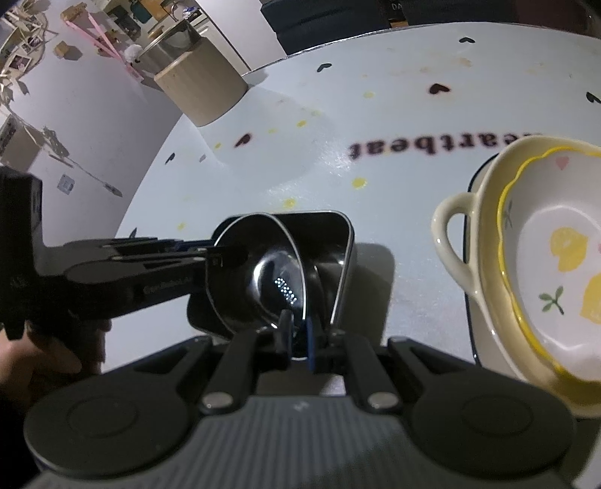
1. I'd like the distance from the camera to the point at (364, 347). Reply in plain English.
The point at (364, 347) sits 8.5 cm from the camera.
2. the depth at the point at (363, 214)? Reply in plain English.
The camera sees the point at (363, 214) at a depth of 22.7 cm.
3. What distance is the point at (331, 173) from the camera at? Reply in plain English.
The camera is separated from the point at (331, 173) by 26.4 cm.
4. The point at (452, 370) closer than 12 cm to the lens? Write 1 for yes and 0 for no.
1
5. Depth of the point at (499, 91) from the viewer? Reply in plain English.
The distance between the lens and the point at (499, 91) is 21.0 cm.
